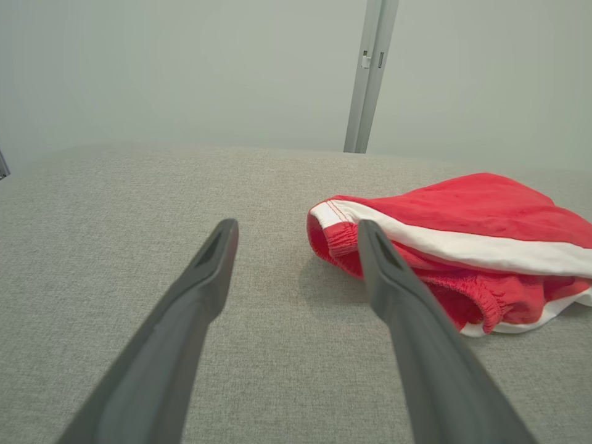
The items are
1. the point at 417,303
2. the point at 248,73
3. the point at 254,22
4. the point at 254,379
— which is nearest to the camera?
the point at 417,303

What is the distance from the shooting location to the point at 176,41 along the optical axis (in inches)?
26.37

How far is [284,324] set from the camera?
0.734ft

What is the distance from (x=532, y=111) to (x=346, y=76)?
516mm

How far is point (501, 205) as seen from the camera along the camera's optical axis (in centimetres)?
28.2

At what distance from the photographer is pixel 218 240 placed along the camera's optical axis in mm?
95

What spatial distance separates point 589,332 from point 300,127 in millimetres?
690

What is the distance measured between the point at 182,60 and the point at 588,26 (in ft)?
3.193

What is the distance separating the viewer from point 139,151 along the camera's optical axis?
17.89 inches

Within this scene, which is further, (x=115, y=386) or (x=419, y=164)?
(x=419, y=164)

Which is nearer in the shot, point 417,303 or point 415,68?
point 417,303

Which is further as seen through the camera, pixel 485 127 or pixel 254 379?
pixel 485 127

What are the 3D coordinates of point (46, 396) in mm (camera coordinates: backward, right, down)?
(-175, -152, 107)

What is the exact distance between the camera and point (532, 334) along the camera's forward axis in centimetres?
23.4

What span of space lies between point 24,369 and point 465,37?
36.70 inches

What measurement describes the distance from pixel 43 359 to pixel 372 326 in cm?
22.7

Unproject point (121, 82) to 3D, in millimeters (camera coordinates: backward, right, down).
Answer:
(-717, -434, -347)

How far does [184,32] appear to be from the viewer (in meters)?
0.662

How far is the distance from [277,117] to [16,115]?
705 millimetres

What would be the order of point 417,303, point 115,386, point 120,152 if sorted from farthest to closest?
point 120,152 → point 417,303 → point 115,386

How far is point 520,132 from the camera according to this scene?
0.821m

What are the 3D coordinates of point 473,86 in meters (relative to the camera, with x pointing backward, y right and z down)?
(-0.752, 0.452, -0.345)

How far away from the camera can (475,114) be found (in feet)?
2.598
